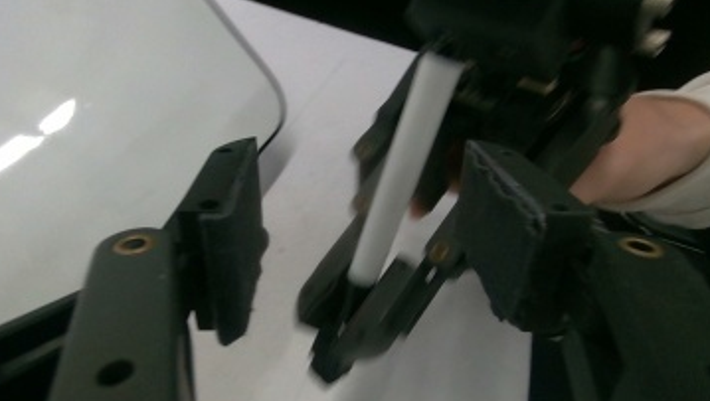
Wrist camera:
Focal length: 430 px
### Estimate the distance that separates the point at (x=194, y=226) and the point at (x=262, y=127).
a. 109 mm b. 204 mm c. 58 mm
b.

### Say how much deeper the point at (x=341, y=58) sits than the point at (x=58, y=89).
a. 242 mm b. 1077 mm c. 398 mm d. 655 mm
a.

### distance from camera to the point at (x=358, y=46)?
a. 859 mm b. 1626 mm c. 240 mm d. 454 mm
d.

### Say the depth of the point at (x=434, y=253).
a. 142 mm b. 283 mm c. 72 mm
a.

